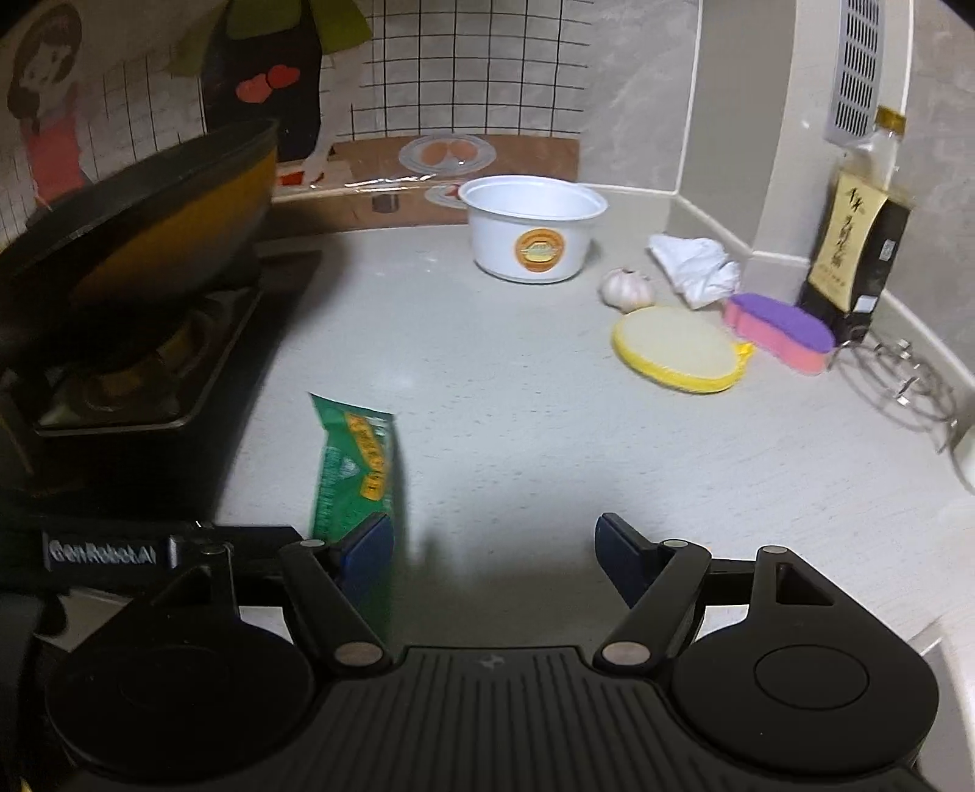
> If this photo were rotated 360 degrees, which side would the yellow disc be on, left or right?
right
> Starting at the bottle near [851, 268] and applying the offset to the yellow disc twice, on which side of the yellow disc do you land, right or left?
left
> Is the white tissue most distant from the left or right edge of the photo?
left
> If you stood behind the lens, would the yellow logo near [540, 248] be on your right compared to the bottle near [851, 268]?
no
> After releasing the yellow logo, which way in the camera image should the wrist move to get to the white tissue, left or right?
right
